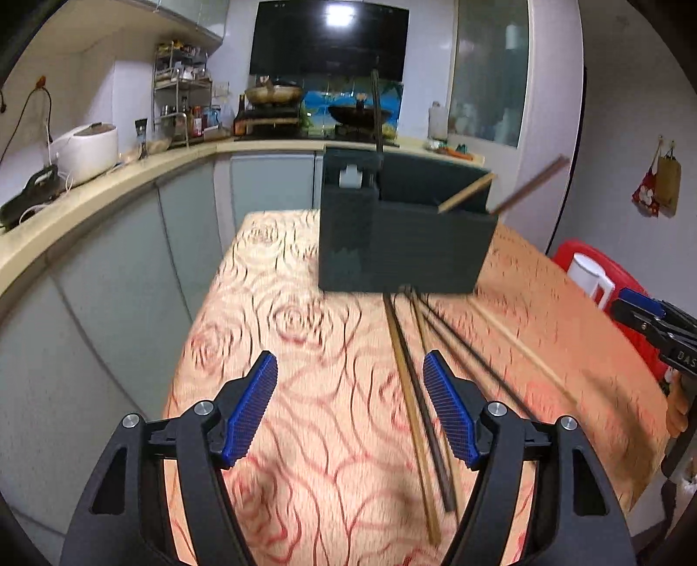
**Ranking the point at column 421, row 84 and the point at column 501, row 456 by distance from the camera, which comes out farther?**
point at column 421, row 84

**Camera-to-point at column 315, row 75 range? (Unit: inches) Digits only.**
47.1

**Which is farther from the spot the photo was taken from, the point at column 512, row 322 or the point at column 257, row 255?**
point at column 257, row 255

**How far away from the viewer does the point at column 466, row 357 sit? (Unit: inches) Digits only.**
10.0

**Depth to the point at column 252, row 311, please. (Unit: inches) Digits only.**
11.2

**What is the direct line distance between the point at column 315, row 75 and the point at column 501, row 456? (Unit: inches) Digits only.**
68.5

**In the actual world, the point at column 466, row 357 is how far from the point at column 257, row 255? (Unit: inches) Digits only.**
12.4

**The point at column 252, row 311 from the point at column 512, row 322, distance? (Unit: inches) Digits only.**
12.7

